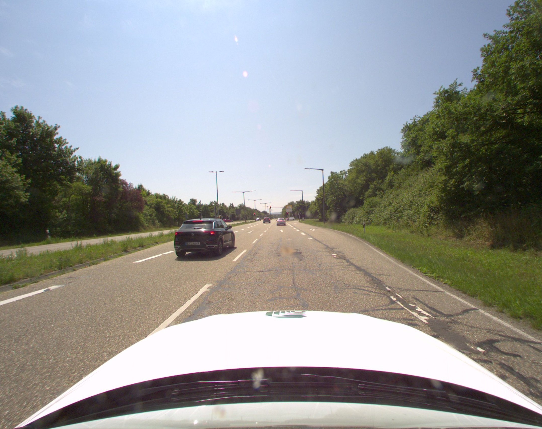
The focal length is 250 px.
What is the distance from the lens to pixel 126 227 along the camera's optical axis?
39118 millimetres

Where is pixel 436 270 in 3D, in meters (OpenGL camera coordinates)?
(4.20, -1.40, -6.00)

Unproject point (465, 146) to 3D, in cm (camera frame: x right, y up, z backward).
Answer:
(870, 300, -1056)

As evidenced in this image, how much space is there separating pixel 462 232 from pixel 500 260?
7.38 m

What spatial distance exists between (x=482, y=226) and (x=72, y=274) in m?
16.3

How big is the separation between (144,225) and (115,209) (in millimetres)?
7323

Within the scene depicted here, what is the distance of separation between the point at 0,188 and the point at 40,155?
4286mm

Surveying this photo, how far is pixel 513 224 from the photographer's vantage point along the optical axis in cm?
962

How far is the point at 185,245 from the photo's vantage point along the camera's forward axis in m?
8.97

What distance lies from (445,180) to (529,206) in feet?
16.8

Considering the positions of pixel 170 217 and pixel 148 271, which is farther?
pixel 170 217

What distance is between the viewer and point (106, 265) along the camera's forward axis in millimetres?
8705

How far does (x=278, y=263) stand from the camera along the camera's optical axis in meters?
8.17

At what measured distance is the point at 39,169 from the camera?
1105 inches

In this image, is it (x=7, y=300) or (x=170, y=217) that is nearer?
(x=7, y=300)

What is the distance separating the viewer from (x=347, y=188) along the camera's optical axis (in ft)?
152

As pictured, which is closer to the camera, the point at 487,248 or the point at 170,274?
the point at 170,274

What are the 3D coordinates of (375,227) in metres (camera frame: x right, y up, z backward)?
(10.85, -1.35, -24.71)

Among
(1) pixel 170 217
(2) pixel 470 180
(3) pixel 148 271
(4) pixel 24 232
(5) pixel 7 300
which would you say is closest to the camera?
(5) pixel 7 300

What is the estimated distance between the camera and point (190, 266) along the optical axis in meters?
8.05

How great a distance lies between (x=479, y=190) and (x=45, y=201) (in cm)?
3826

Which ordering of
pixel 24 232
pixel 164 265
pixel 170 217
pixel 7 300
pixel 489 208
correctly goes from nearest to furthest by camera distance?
pixel 7 300 → pixel 164 265 → pixel 489 208 → pixel 24 232 → pixel 170 217

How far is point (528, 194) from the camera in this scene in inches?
427
